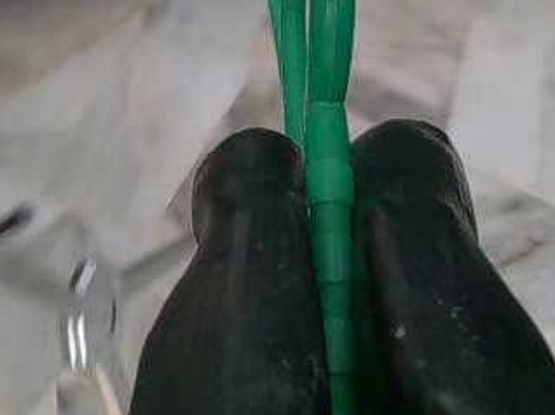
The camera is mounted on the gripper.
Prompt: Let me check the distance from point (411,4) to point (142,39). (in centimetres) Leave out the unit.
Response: 42.3

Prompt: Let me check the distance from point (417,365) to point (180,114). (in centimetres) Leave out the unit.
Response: 97.3

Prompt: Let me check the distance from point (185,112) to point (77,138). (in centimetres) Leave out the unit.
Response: 17.1

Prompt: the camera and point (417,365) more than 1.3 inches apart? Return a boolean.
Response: true

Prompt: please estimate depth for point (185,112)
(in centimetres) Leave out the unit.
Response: 100.8

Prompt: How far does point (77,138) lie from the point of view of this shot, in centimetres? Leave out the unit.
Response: 103.8

